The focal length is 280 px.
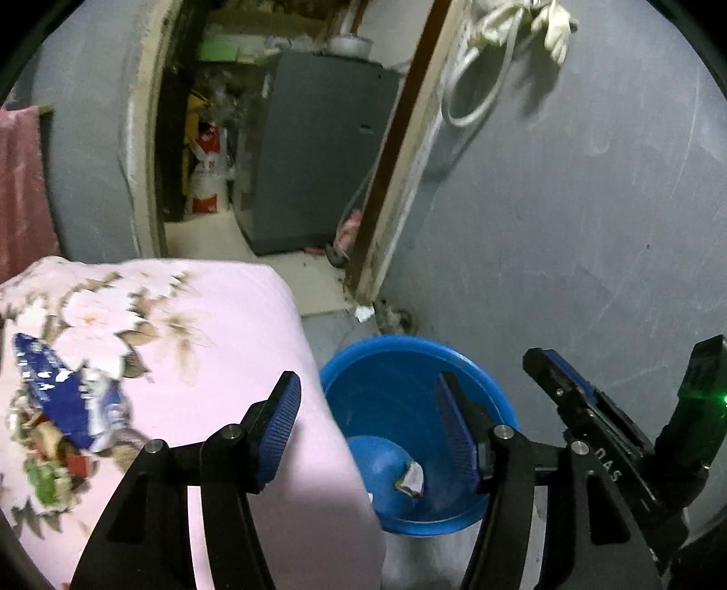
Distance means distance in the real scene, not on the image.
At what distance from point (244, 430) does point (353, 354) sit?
0.930 feet

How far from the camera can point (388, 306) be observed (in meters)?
1.04

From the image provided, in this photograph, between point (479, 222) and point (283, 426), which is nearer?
point (283, 426)

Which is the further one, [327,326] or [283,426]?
[327,326]

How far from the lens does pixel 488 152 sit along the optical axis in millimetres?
626

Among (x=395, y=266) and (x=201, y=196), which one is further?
(x=201, y=196)

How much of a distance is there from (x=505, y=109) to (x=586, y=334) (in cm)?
60.4

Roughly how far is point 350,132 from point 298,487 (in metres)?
1.10

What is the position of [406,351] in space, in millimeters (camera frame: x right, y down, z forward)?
(59, 66, 391)

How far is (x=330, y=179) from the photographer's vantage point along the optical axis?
1032 millimetres

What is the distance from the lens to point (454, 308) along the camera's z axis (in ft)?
2.76

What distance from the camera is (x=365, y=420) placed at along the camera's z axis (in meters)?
0.49

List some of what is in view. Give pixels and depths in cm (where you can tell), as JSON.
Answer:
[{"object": "blue plastic bucket", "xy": [473, 368], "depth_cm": 37.9}, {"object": "blue wrapper", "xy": [59, 400]}, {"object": "pink floral bedspread", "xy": [218, 318], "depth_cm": 21.1}, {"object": "grey wall", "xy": [568, 204], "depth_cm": 47.6}]

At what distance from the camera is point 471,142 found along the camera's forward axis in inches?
26.08

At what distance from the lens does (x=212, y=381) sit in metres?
0.17

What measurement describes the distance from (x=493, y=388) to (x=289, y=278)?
0.91 m

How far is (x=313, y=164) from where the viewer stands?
948 millimetres

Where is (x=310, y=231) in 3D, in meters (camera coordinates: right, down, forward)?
(-0.237, -0.325, 1.169)
